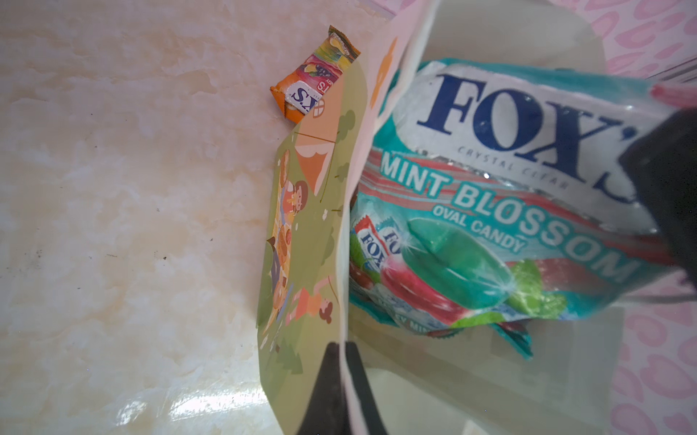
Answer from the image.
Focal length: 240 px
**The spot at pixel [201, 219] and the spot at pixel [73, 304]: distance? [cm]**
12.4cm

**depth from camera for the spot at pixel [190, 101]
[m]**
0.277m

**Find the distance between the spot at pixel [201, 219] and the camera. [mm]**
270mm

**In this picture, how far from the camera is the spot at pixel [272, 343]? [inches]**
7.5in

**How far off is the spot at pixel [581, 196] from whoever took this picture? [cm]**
8.4cm

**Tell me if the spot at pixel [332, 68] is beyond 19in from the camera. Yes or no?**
no

